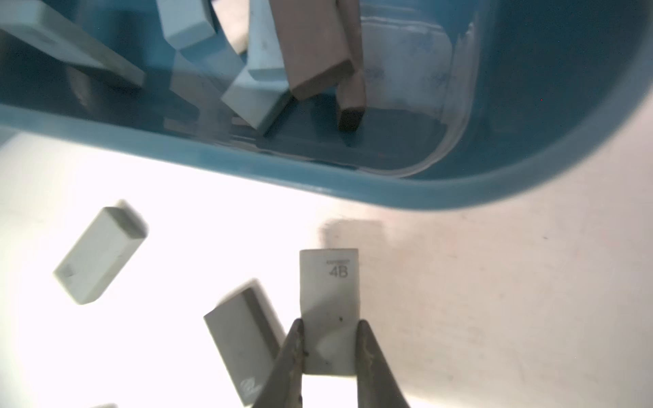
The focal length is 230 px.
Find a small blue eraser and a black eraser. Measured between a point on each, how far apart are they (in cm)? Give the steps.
Small blue eraser: pixel (187, 21), depth ≈ 11.9 cm
Black eraser: pixel (316, 54), depth ≈ 8.6 cm
Difference in the image plane ≈ 7.8 cm
Depth difference = 11.9 − 8.6 = 3.3 cm
Distance = √(difference in the image plane² + depth difference²) = √(7.8² + 3.3²) = 8.5 cm
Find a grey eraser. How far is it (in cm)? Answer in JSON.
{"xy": [107, 244], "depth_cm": 12.2}
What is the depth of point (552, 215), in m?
0.104
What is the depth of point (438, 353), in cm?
10.6
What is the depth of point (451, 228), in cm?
10.9
